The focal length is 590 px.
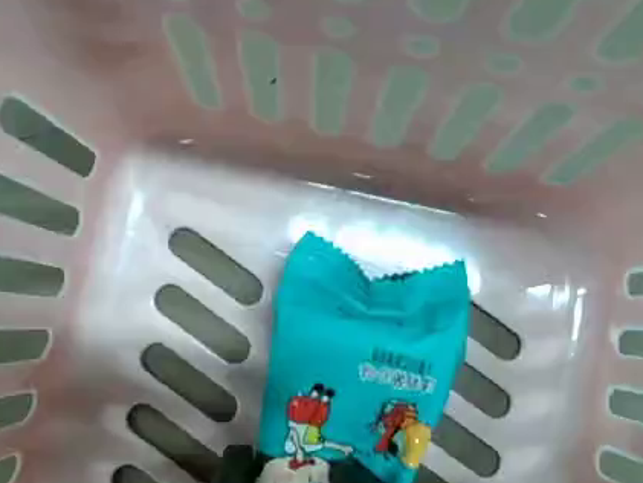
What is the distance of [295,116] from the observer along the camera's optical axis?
161mm

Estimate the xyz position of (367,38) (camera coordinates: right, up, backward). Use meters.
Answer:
(0.009, 0.040, -0.118)

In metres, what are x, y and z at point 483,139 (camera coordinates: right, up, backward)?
(0.041, 0.026, -0.150)

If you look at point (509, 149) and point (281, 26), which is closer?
point (281, 26)

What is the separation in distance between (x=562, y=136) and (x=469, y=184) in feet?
0.128

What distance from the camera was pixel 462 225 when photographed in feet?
0.607

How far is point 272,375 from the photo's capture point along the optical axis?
15.9cm

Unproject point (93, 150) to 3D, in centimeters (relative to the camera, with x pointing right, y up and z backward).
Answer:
(-6.2, 2.5, -16.4)

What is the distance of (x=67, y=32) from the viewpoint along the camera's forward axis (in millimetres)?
127

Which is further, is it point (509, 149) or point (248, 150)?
point (248, 150)

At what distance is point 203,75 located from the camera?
148mm

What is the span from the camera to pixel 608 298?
0.560 feet

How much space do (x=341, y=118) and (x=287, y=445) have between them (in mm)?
86

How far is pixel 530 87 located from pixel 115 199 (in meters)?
0.120

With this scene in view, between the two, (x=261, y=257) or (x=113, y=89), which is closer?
(x=113, y=89)

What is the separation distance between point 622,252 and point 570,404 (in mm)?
48

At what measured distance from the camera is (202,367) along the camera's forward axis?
0.178m

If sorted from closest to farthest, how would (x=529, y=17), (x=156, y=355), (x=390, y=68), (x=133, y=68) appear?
(x=529, y=17)
(x=390, y=68)
(x=133, y=68)
(x=156, y=355)

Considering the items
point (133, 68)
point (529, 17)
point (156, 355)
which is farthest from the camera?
point (156, 355)

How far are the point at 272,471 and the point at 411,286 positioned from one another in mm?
66

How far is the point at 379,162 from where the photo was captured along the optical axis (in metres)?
0.175

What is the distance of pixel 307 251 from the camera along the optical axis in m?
0.174

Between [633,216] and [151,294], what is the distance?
13.9 cm
